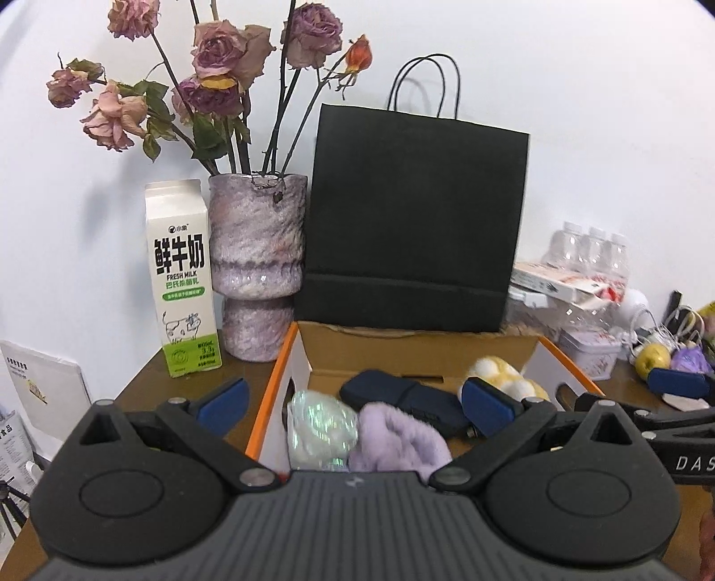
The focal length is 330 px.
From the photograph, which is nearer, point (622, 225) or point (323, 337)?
point (323, 337)

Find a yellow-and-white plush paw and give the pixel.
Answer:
(503, 376)

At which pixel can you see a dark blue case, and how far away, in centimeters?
[402, 398], 32.3 centimeters

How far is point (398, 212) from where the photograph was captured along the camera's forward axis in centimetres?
36.7

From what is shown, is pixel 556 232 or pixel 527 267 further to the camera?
pixel 556 232

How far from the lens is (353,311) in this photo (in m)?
0.400

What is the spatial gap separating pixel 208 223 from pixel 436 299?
0.292 meters

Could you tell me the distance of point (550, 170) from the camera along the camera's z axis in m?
0.449

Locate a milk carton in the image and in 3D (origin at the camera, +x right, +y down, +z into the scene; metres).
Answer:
[181,277], at (-0.196, -0.023, 0.340)

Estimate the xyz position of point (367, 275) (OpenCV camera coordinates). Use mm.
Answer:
(14, -26, 390)

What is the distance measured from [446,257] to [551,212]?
0.254 m

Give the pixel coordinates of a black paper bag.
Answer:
(416, 224)

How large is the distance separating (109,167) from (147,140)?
10.84 inches

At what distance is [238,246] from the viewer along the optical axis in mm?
359

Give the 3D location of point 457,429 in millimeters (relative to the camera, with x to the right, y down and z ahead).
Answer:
(96, 124, 286)

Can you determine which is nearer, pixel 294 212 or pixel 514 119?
pixel 294 212

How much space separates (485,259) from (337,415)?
0.841 feet

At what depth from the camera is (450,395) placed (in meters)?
0.338

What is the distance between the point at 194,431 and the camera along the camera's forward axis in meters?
0.074

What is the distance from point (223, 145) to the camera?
0.334 m

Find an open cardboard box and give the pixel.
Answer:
(416, 351)

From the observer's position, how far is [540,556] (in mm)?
34
